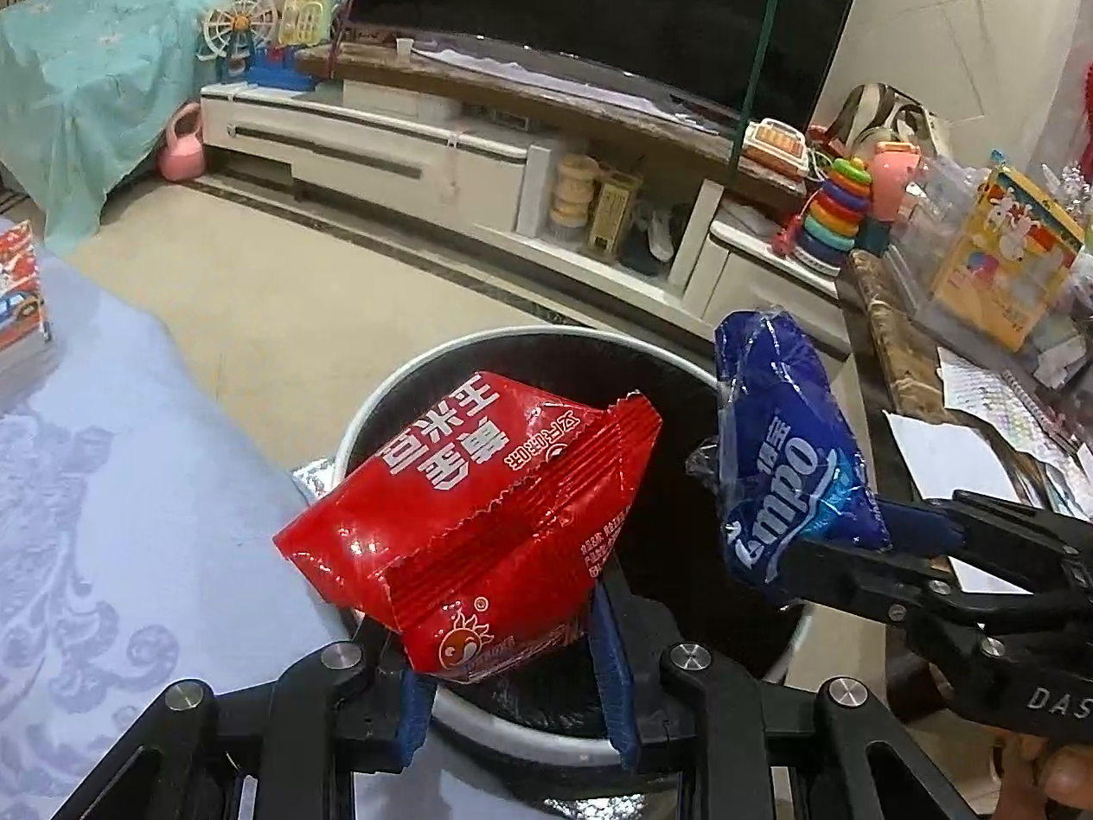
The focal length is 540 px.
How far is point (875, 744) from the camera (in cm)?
5.3
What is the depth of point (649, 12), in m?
0.85
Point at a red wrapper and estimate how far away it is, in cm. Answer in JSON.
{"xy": [474, 535], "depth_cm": 8.6}
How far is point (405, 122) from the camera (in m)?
1.09
